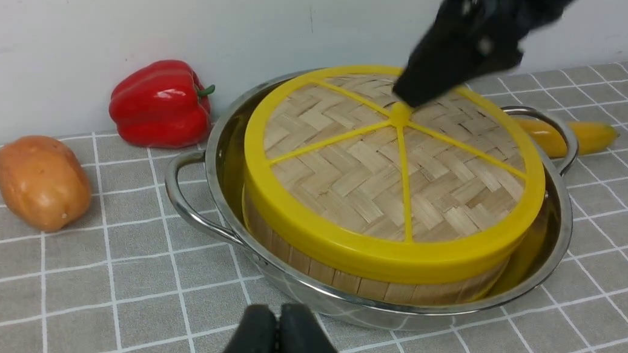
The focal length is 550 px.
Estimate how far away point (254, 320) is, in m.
0.106
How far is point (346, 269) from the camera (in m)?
0.335
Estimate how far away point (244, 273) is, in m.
0.416
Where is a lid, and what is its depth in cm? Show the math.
Position in the image: (395, 188)
Opposite edges: (246, 132), (533, 219)
Span in pixels = √((533 − 246)² + (219 − 132)²) = 300 px
Actual span ≈ 20.0 cm
Distance = focal length × actual span ÷ span in pixels = 550 × 20.0 ÷ 300 = 36.7 cm
